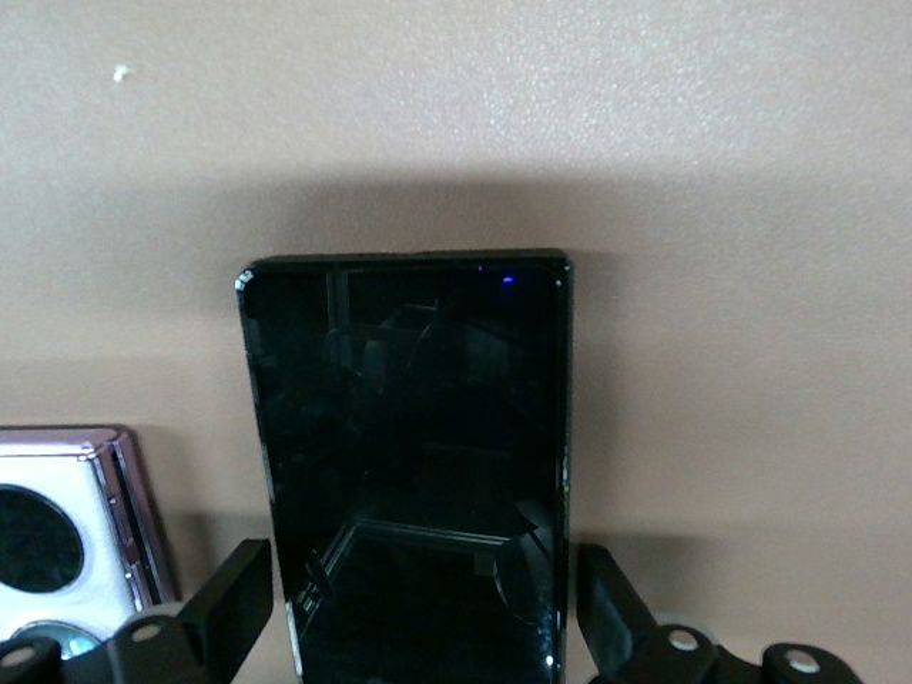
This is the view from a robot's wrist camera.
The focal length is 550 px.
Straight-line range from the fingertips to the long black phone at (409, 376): 7 cm.
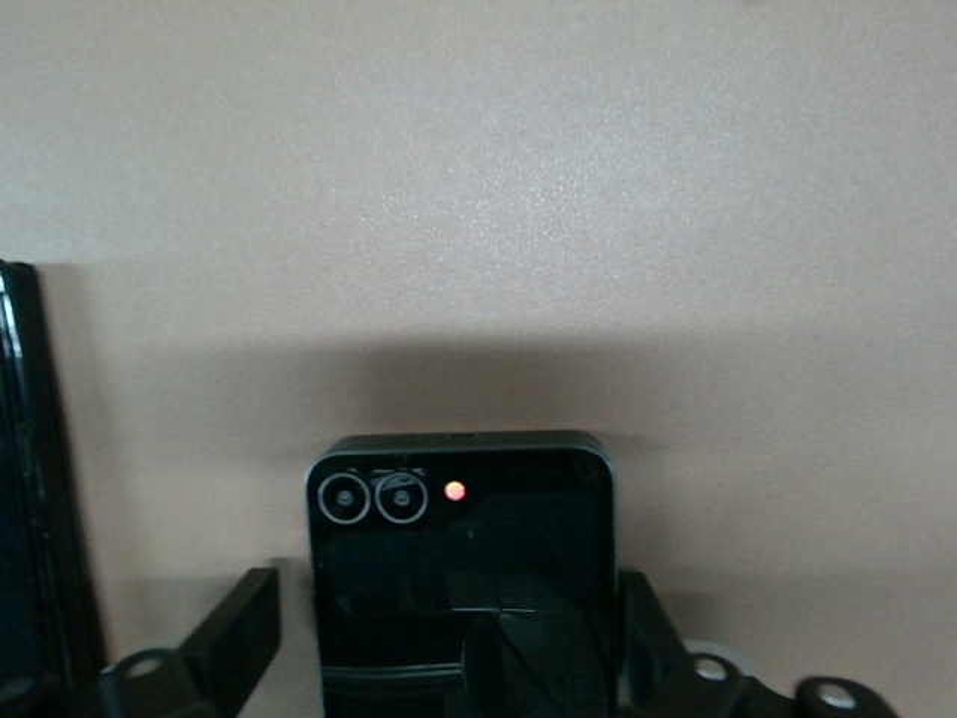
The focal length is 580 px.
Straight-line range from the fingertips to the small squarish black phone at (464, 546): 4 cm.
